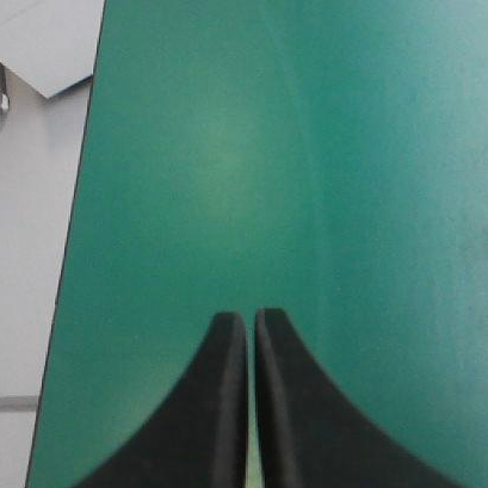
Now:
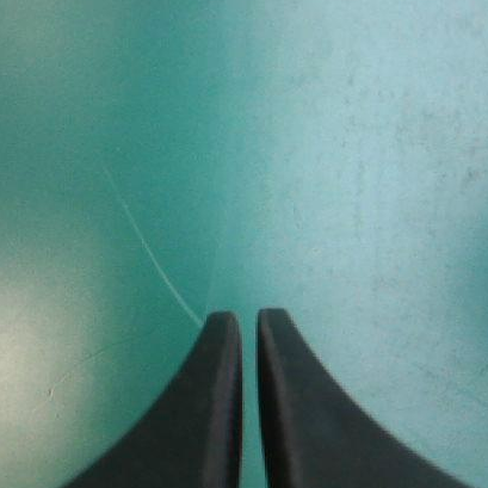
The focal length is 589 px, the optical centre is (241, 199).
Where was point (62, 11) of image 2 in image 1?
[196, 193]
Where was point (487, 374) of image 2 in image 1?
out of view
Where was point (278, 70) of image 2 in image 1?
[354, 212]
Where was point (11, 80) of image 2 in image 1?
[165, 246]
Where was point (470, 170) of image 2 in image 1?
out of view
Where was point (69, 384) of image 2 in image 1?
hidden
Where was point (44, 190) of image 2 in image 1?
[187, 324]
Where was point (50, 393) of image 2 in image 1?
hidden
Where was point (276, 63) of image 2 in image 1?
[351, 207]
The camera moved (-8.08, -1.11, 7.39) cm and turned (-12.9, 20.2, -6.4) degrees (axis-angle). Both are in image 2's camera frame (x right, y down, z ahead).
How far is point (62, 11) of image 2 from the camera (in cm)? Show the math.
In image 1: (196, 193)
Lens distortion: small
Without the rotation = (196, 193) rotated by (12.9, -20.2, 6.4) degrees = (-25, 31)
Disparity in x = -25 − 62 = -87 px
Pixels from centre = -25 − 241 = -266 px
Depth = (focal length × move right − pixels from centre × move ahead) / disparity = (589 × (-8.08) − (-266) × 7.39) / (-87) = (-4759.12 − (-1965.74)) / (-87) = -2793.38 / (-87) = 32.1 cm
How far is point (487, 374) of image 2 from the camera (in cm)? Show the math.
In image 1: out of view, so can't triangulate
Estimated depth ≈ 29.3 cm
